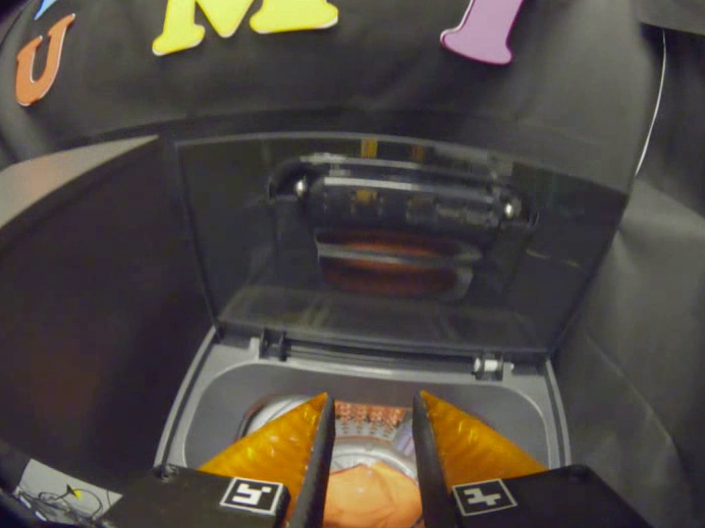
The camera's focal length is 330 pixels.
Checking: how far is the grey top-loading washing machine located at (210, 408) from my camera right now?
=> Looks like 255 millimetres.
